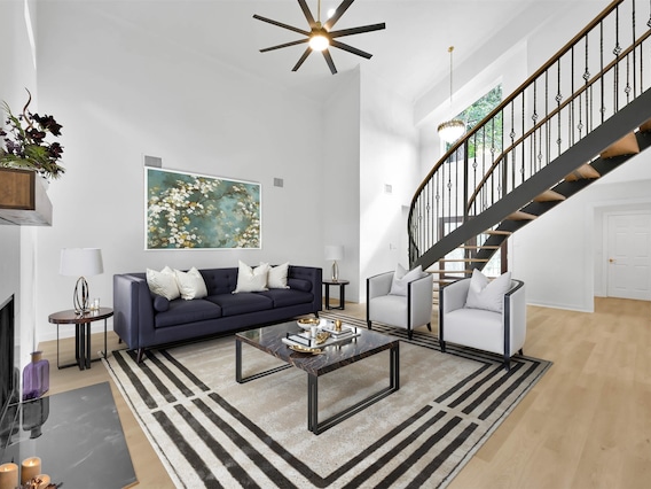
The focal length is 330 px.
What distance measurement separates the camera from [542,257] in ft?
19.2

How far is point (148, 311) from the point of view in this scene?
333 cm

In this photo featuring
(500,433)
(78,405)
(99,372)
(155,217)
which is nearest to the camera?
(500,433)

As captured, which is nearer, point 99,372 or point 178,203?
point 99,372

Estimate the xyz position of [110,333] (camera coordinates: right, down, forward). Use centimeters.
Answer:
(-271, 112, 428)

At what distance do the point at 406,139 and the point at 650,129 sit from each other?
4660 millimetres

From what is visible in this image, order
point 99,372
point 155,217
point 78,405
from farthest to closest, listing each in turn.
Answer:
point 155,217 → point 99,372 → point 78,405

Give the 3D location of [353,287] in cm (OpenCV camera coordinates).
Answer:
(54, 81, 633)

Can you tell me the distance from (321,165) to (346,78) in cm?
171

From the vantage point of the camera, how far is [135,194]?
4551mm

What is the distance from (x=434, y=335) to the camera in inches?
161

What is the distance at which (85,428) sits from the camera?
2.11m

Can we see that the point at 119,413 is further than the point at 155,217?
No

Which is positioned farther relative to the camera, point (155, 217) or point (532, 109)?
point (532, 109)

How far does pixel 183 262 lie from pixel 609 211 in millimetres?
8297

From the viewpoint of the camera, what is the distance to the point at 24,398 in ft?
8.17

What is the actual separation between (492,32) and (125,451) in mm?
7966

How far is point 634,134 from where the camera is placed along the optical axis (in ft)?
10.2

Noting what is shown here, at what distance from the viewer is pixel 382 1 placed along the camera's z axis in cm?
499

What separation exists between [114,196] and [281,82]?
3.47 meters

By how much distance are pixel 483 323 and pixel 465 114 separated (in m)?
5.89

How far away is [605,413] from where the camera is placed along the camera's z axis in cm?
225

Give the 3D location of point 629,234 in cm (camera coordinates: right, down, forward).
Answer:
(628, -20, 676)
